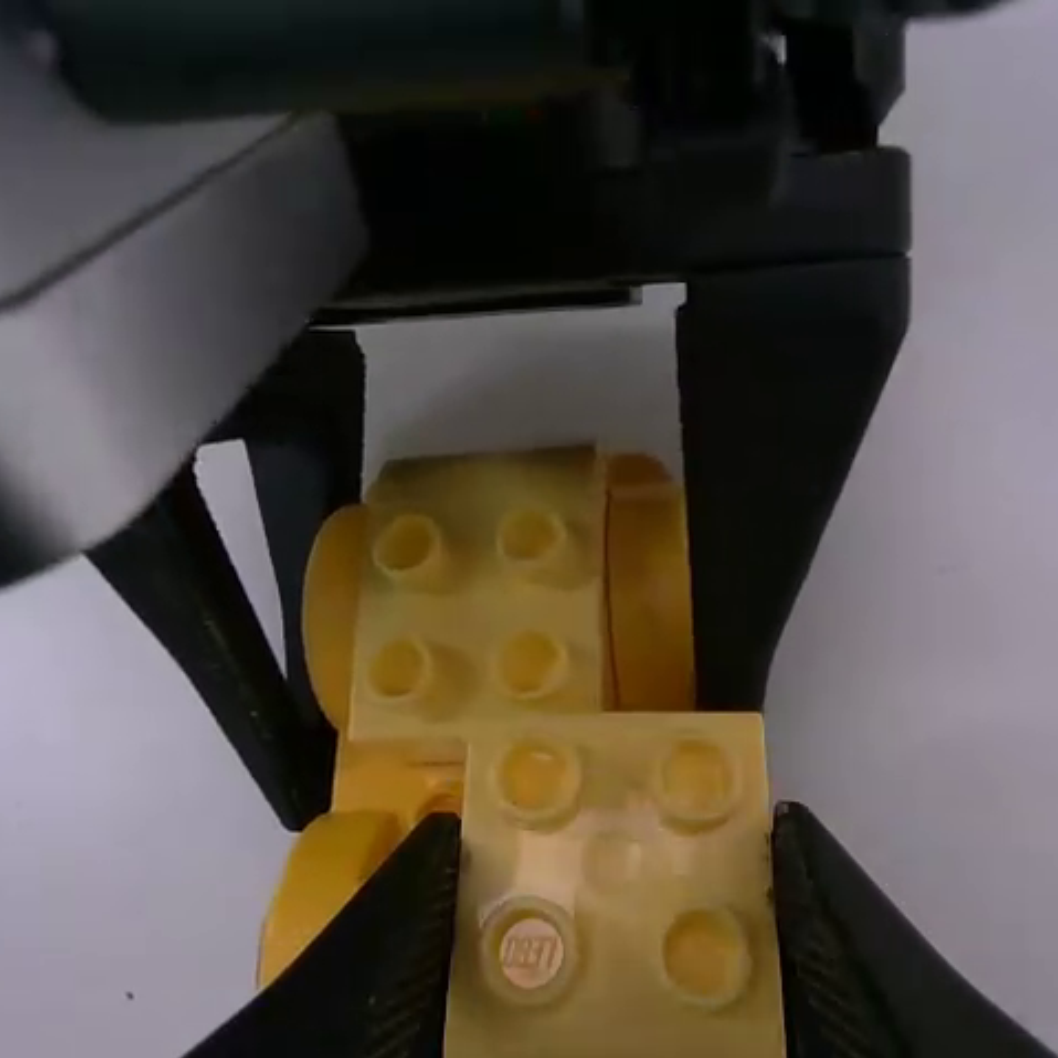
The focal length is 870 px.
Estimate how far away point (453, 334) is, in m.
0.177
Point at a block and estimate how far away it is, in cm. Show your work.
Position in the image: (617, 933)
Opposite edges: (460, 886), (767, 886)
Span in the image = 767 - 460 = 307 px
Actual span ≈ 3.0 cm
Depth = focal length · actual span / span in the image = 870 · 3.0 / 307 = 8.5 cm
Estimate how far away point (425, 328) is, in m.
0.178
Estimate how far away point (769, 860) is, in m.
0.086
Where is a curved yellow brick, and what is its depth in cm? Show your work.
Position in the image: (336, 553)
Opposite edges: (321, 708), (340, 508)
Span in the image = √((340 - 321)² + (708 - 508)²) = 201 px
Actual span ≈ 2.7 cm
Depth = focal length · actual span / span in the image = 870 · 2.7 / 201 = 11.7 cm
